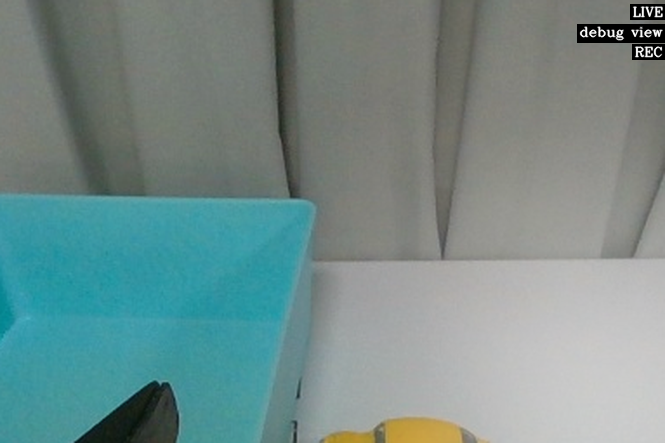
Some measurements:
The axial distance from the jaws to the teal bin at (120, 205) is 330 mm.
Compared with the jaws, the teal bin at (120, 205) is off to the left.
